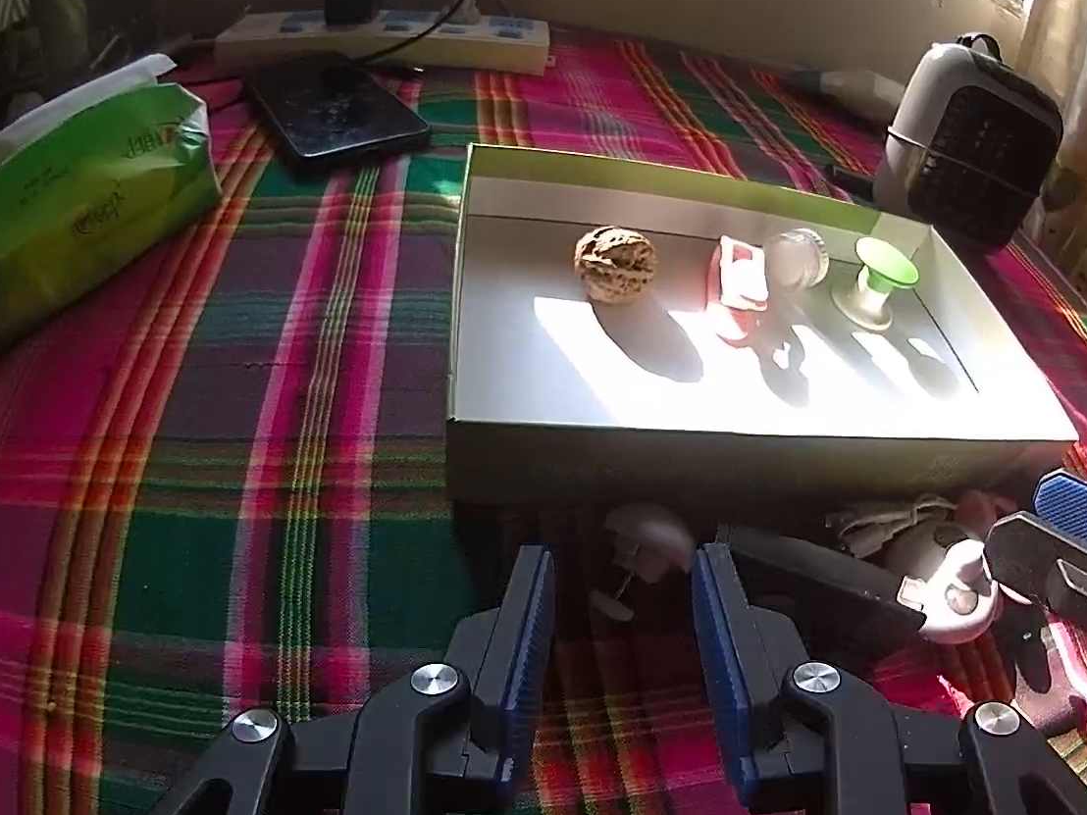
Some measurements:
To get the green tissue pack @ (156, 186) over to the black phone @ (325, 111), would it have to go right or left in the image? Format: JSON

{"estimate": "right"}

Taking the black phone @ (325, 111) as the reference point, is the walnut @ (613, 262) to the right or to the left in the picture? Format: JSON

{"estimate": "right"}

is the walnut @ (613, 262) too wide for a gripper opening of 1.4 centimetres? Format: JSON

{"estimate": true}

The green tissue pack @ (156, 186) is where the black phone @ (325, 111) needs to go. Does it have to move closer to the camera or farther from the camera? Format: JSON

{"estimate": "closer"}

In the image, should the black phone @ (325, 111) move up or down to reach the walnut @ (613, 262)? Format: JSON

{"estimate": "down"}

